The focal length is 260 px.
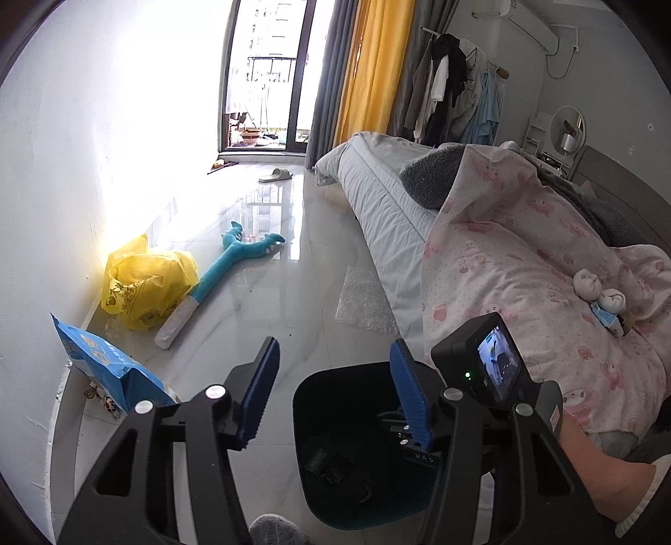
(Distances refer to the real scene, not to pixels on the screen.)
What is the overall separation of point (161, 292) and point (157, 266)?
7.8 centimetres

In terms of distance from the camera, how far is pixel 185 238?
0.991m

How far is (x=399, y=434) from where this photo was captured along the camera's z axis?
0.212 meters

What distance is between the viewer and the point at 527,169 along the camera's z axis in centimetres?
36.6

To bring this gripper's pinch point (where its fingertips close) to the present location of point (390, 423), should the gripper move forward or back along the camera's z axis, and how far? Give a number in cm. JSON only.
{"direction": "forward", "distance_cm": 10.3}

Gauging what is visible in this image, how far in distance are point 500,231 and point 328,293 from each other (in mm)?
578

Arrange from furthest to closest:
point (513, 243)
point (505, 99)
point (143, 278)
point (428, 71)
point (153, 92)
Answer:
point (505, 99) → point (428, 71) → point (153, 92) → point (143, 278) → point (513, 243)

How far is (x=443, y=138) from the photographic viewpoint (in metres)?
1.697

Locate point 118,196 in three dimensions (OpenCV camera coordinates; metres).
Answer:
(-0.719, -0.273, 0.606)

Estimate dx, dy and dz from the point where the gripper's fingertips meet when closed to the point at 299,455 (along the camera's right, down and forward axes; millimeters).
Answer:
(-39, 168, 113)

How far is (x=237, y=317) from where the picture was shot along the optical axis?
2.394 feet

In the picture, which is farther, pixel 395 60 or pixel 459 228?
pixel 395 60

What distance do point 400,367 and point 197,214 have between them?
1.323 metres

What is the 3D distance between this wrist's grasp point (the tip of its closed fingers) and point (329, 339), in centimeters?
60.6

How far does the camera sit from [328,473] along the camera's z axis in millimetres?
420

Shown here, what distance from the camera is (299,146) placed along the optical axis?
79.22 inches

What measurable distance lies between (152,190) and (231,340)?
2.471 ft

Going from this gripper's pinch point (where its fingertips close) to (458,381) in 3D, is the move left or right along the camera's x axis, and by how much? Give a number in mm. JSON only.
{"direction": "right", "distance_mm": 80}

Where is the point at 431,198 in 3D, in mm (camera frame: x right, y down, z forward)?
(185, -150, 445)

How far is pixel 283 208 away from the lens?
1312mm

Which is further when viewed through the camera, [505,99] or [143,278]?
[505,99]

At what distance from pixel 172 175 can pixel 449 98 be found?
186.4 cm

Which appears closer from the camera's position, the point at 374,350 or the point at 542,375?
the point at 542,375

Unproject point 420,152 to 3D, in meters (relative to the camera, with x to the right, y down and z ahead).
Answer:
(0.324, -0.469, 0.848)

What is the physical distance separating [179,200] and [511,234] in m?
1.446

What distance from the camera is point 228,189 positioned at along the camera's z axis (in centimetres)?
143.1

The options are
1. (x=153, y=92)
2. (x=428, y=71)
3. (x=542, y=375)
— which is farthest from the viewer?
(x=428, y=71)
